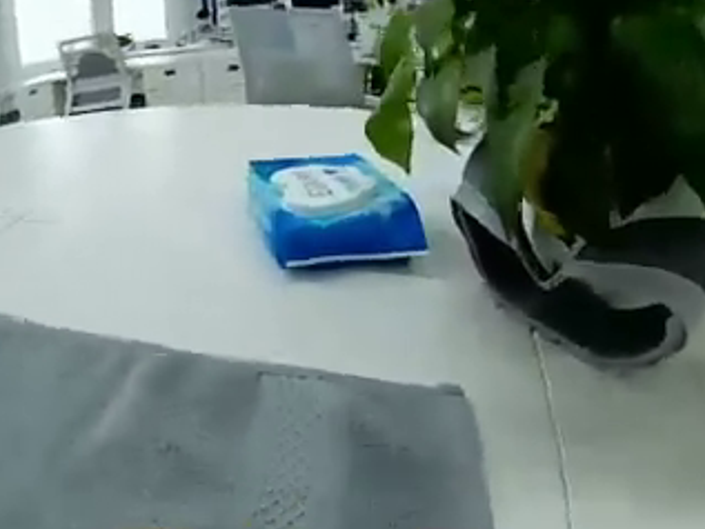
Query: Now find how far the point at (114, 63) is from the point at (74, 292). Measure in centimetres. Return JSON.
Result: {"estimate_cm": 269.2}
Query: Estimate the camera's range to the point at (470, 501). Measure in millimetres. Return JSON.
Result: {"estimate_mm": 164}
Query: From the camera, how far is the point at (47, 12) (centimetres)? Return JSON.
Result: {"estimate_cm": 385.0}
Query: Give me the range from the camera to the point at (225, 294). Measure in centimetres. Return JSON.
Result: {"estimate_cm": 28.3}
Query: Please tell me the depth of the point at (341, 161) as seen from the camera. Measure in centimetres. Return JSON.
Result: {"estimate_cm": 42.9}
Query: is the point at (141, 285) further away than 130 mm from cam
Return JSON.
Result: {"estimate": true}
